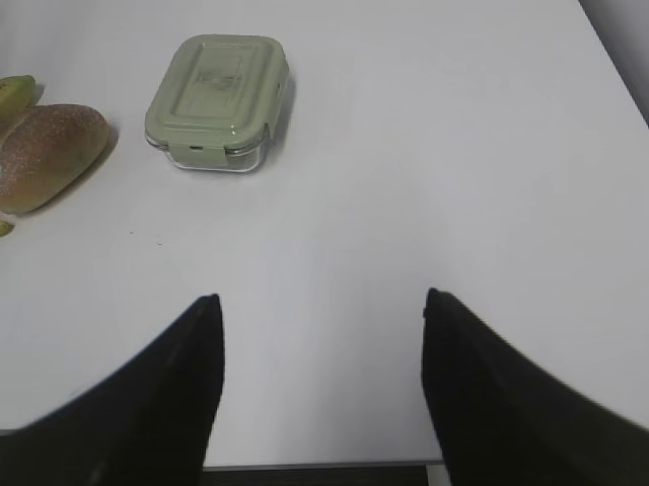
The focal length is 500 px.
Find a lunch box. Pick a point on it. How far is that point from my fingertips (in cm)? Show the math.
Where the fingertips would meet: pixel (322, 328), depth: about 12.1 cm
Lunch box: pixel (216, 102), depth: about 41.6 cm
Forward = object depth - fingertip depth = 41.6 - 12.1 = 29.5 cm
Right of the fingertips: about -9.1 cm
Down from the fingertips: about -12.7 cm
Straight-line distance = sqrt(forward^2 + right^2 + down^2) = sqrt(29.5^2 + (-9.1)^2 + (-12.7)^2) = 33.4 cm
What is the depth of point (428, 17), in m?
0.566
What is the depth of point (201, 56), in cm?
45.2
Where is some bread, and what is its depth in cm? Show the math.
Location: (46, 151)
Edge pixels: (54, 105), (54, 194)
Span in the image = 194 - 105 = 89 px
Physical span: about 7.5 cm
Depth = focal length * physical span / span in the image = 500 * 7.5 / 89 = 42.1 cm
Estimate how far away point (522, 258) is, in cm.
38.7
